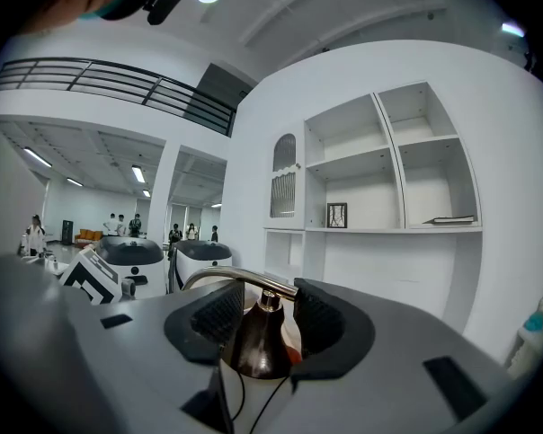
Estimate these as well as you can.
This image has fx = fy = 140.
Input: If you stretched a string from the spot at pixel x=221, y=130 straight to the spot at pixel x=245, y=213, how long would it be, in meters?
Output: around 1.86 m
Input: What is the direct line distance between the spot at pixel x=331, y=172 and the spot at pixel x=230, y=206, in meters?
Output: around 1.36 m
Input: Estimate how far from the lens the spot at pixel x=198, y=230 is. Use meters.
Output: around 5.79 m
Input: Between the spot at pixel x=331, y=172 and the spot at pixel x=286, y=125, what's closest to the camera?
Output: the spot at pixel x=331, y=172
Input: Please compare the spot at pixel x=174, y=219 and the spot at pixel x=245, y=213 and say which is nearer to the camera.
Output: the spot at pixel x=245, y=213
